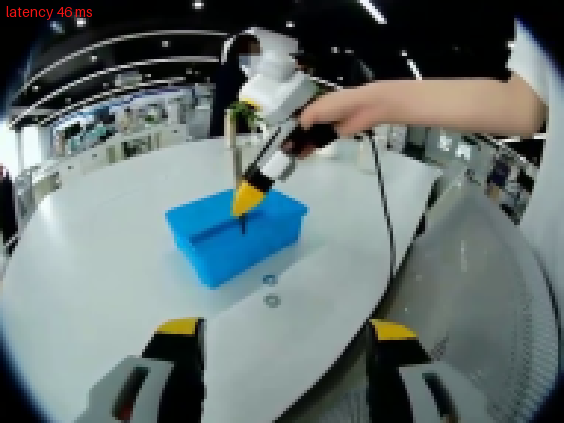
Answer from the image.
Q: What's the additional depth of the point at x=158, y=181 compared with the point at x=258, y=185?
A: 10.6 in
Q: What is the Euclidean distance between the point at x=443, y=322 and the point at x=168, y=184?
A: 24.4 in
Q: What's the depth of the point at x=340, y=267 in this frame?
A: 10.0 in
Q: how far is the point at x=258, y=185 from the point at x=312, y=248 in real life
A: 5.1 in
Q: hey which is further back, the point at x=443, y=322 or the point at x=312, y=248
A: the point at x=312, y=248
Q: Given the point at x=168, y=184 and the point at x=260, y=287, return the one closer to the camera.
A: the point at x=260, y=287
